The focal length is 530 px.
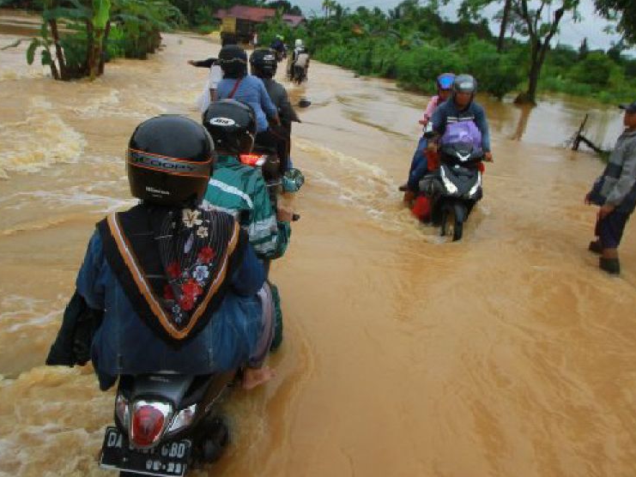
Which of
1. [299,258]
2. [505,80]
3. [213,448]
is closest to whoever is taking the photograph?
[213,448]

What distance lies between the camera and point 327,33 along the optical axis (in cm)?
3786

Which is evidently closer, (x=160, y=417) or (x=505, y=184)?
(x=160, y=417)

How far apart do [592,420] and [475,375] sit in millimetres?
610

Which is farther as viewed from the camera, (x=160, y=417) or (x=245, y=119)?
(x=245, y=119)

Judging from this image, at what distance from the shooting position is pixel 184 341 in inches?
72.0

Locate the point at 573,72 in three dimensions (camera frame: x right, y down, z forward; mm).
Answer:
(16640, -10851, 33782)

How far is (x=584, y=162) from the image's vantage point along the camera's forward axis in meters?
10.4

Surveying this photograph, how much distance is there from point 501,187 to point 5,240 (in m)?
6.34

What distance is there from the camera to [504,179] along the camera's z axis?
27.0 feet

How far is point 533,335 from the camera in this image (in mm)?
3588

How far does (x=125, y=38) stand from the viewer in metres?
16.2

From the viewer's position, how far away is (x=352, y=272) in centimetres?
422

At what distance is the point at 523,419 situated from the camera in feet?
9.12

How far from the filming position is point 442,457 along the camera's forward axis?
2501 mm

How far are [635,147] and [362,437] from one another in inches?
138

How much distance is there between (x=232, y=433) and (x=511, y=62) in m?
21.7

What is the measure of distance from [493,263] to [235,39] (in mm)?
5315

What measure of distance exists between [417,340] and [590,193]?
8.38 ft

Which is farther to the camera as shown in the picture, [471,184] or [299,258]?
[471,184]

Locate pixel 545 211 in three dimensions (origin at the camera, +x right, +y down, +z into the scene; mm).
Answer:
(2888, -355, 6713)

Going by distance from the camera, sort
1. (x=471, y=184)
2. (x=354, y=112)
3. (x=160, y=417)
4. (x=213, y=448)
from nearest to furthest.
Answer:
(x=160, y=417)
(x=213, y=448)
(x=471, y=184)
(x=354, y=112)

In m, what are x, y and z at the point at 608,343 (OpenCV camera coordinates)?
(1.94, 0.69, 3.60)
